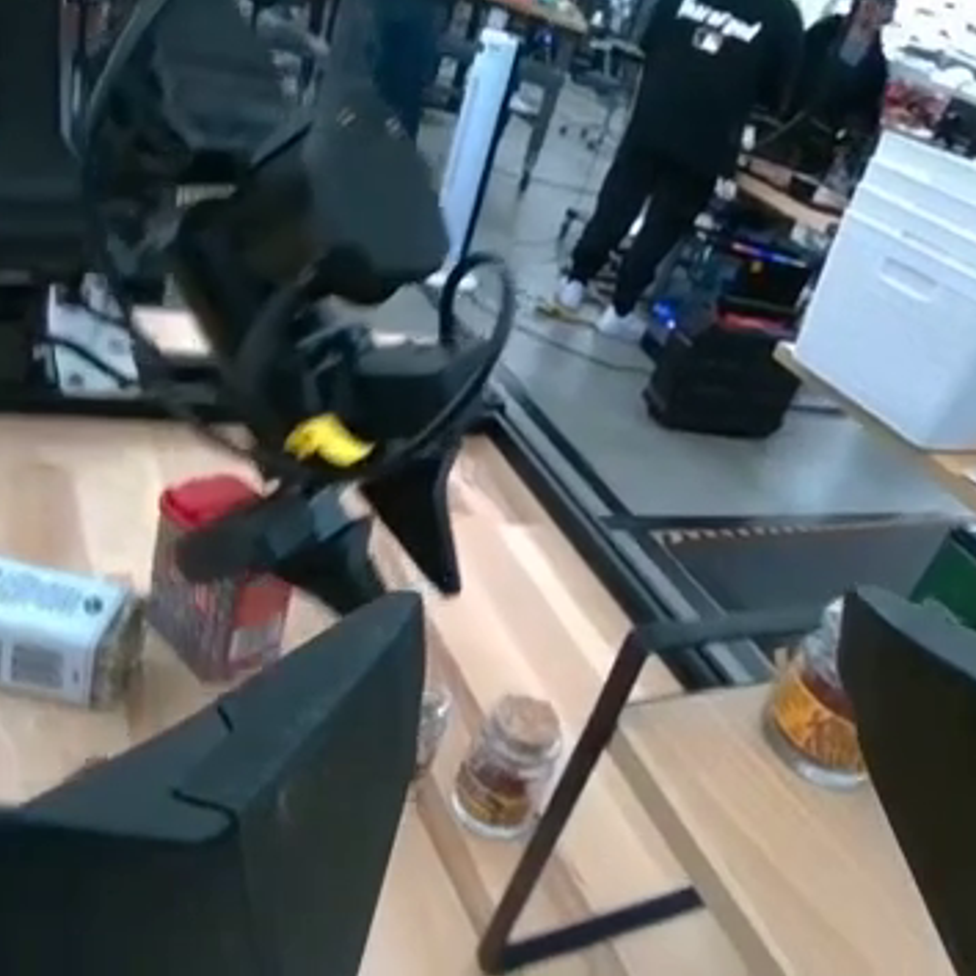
Should the robot move its gripper left or right to get away from the seasoning jar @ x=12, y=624?
A: left
B: right
=> B
Is it necessary for the red-lidded paprika tin @ x=213, y=618 to move right to become aligned with the motionless gripper?
A: Yes
B: No
=> A
Would 8.1 inches of travel straight ahead put the fingertips further forward than the red-lidded paprika tin @ x=213, y=618?
A: Yes
B: No
=> B
